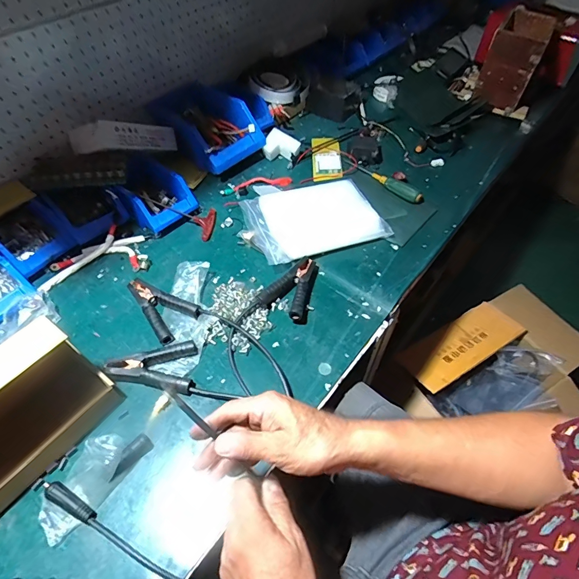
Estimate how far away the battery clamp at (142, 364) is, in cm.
60.1
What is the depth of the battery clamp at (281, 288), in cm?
70.1
